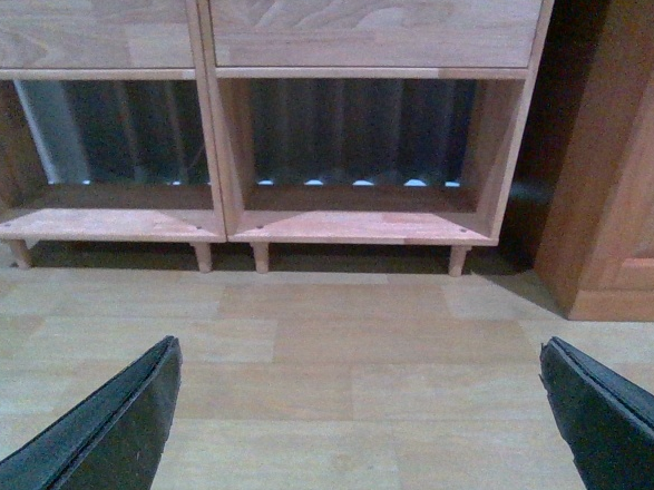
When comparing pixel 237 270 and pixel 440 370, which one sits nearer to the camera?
pixel 440 370

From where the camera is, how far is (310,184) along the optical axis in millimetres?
1270

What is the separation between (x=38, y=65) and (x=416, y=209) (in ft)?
2.87

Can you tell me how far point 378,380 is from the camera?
78.0 cm

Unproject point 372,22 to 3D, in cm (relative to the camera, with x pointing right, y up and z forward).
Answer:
(7.9, 38.3, 77.1)

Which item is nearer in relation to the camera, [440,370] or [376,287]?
[440,370]

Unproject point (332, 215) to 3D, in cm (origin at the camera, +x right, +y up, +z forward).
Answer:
(1.4, 7.5, 114.0)

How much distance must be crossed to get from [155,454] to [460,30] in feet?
2.78

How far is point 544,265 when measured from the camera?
1026 mm

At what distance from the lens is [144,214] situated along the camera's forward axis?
1112 millimetres

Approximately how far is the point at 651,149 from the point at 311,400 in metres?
0.71

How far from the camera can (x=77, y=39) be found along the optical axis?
0.80m

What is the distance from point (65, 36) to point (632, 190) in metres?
1.05

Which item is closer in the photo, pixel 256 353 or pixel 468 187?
pixel 256 353

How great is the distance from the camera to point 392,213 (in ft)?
3.75

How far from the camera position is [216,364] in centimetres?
80.8

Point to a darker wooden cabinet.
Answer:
(634, 150)

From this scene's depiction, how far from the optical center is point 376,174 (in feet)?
4.14
